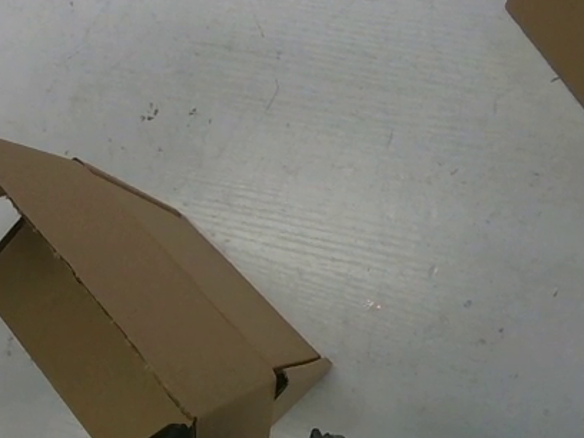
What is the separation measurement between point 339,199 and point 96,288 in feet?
0.570

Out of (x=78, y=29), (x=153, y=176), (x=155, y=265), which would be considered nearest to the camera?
(x=155, y=265)

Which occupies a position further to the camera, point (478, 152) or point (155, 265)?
point (478, 152)

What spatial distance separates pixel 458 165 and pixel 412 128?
0.097 ft

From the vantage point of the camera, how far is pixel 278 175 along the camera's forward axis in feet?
0.977

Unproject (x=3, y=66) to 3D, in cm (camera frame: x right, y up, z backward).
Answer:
(-18.5, 9.8, -34.6)

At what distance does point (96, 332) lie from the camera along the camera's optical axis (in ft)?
0.609

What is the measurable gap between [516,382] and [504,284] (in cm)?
4.4

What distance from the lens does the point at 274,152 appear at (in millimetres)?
301

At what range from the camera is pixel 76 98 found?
1.085 ft

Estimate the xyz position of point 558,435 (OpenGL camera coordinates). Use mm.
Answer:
(114, -93, -249)

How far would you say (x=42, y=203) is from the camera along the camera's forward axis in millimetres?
151

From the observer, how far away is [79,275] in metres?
0.132

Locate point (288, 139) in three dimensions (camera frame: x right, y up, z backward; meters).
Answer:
(-0.002, 0.043, -0.301)

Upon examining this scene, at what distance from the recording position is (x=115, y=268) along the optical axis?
0.150m

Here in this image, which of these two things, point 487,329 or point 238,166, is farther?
point 238,166

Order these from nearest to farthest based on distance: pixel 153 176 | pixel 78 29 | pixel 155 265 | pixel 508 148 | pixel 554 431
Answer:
pixel 155 265 → pixel 554 431 → pixel 508 148 → pixel 153 176 → pixel 78 29

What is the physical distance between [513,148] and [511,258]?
5.4 centimetres

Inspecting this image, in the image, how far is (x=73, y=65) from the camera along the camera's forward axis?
1.104 ft

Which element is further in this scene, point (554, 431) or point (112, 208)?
point (554, 431)

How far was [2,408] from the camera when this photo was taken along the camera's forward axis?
0.295 m

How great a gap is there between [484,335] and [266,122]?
0.152 meters

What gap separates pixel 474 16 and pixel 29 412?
0.316 metres
